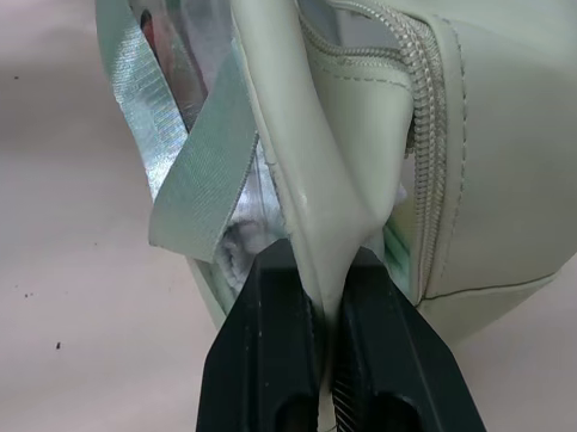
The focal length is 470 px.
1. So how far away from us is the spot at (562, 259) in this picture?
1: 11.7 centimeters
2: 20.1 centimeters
1
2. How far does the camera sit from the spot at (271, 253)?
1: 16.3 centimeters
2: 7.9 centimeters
2
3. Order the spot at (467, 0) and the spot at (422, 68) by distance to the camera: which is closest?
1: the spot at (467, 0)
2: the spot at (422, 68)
2
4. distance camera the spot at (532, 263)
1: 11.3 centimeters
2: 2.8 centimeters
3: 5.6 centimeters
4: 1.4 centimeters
1
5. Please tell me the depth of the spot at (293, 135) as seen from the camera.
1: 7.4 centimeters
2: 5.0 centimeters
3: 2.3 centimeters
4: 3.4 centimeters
1
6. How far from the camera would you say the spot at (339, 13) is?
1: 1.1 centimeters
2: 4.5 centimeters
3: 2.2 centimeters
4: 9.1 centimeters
4
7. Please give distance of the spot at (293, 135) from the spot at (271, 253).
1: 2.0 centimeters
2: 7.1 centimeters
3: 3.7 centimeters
1
